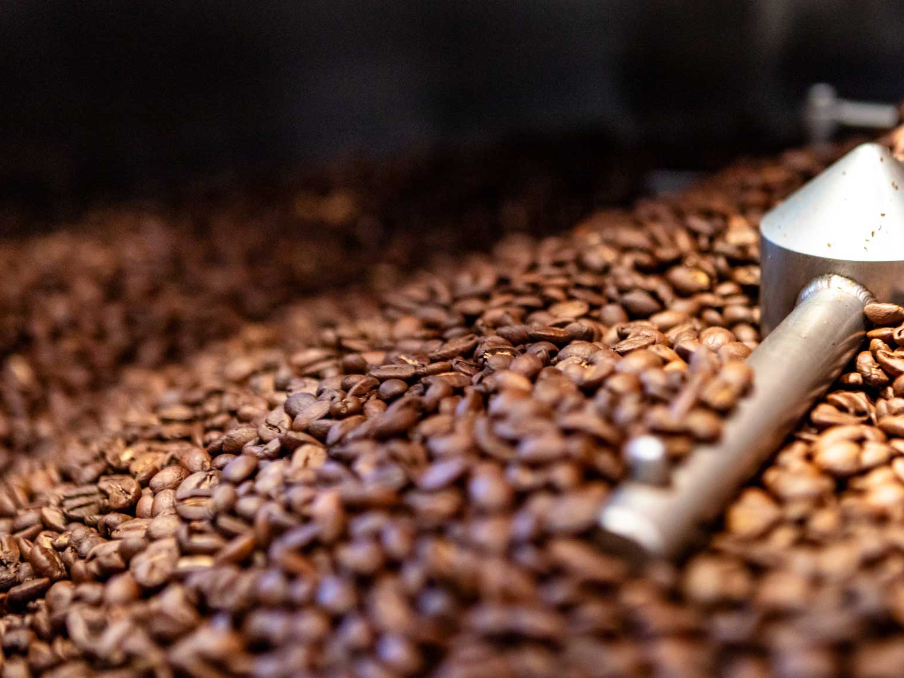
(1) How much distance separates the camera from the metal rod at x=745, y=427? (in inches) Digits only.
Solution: 14.3
